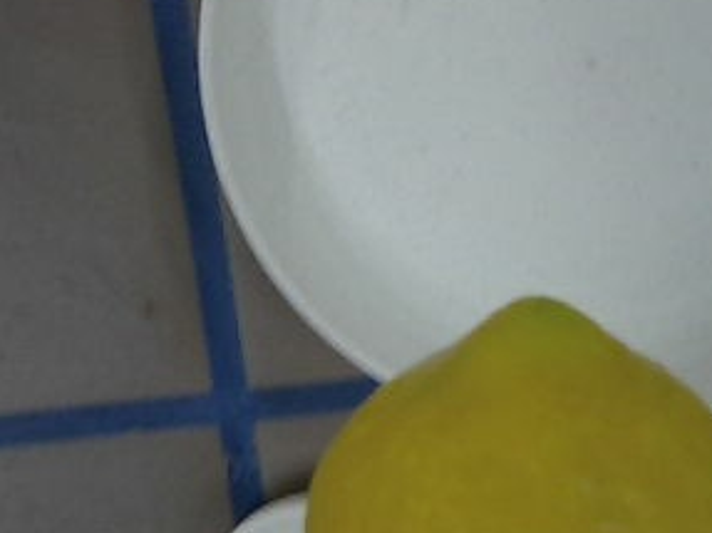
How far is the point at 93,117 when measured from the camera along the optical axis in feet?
1.007

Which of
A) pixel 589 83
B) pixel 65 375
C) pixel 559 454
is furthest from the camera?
pixel 65 375

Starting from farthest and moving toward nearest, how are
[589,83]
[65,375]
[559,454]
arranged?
1. [65,375]
2. [589,83]
3. [559,454]

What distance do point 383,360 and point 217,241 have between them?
0.057m

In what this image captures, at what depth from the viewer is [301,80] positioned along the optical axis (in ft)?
0.971

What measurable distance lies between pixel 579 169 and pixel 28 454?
173mm

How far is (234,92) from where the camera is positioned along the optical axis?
0.929ft

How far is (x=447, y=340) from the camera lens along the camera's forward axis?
0.309 m

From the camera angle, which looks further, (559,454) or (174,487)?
(174,487)

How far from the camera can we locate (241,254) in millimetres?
317

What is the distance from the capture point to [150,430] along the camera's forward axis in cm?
33.2

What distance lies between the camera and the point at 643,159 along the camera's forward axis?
303mm

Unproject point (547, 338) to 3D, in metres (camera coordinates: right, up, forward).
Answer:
(0.026, -0.010, 0.154)

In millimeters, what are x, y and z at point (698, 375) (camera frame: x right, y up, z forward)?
(92, -29, 305)

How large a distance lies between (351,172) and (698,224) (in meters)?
0.095

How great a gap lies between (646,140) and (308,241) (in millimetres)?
93

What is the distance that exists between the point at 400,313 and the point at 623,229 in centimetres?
6.5

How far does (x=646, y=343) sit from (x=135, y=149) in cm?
14.7

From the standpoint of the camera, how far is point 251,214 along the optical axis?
0.287m

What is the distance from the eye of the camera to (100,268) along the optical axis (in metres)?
0.319

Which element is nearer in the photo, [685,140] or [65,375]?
[685,140]

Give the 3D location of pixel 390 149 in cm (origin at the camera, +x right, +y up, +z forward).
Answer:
(0.9, 3.1, 30.3)
